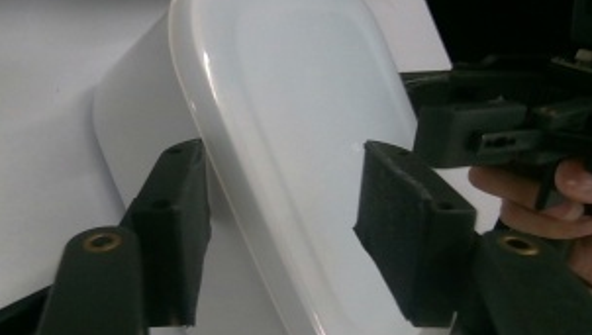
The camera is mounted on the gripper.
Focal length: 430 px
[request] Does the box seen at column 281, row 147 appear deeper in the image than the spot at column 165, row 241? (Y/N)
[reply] Y.
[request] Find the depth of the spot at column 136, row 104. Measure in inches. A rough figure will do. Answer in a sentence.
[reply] The estimated depth of the spot at column 136, row 104 from the camera is 4 inches.
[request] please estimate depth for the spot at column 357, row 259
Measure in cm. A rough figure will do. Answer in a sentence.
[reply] The estimated depth of the spot at column 357, row 259 from the camera is 11 centimetres.
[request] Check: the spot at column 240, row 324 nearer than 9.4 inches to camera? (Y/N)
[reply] Y.
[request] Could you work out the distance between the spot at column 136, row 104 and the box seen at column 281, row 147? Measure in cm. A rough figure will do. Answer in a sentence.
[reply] The real-world distance between the spot at column 136, row 104 and the box seen at column 281, row 147 is approximately 4 centimetres.
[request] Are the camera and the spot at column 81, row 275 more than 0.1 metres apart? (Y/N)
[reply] N.
